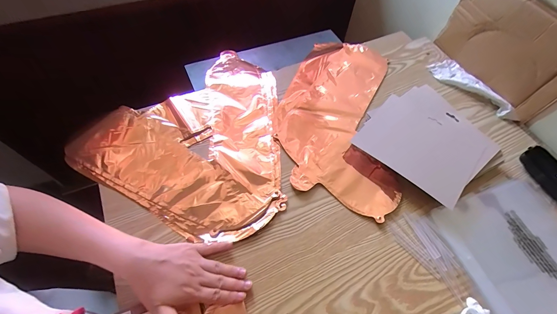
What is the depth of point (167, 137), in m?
0.50
